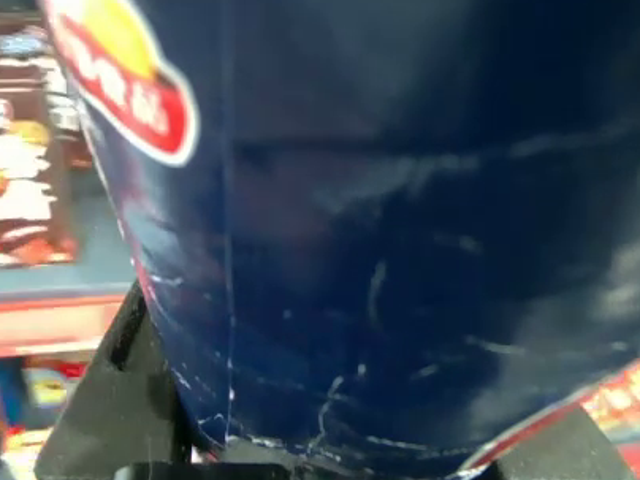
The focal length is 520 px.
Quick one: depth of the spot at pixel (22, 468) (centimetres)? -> 59.1 cm
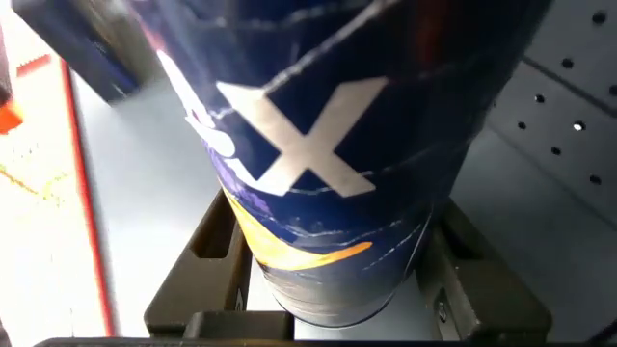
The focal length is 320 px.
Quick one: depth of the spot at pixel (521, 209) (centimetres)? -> 20.7 cm
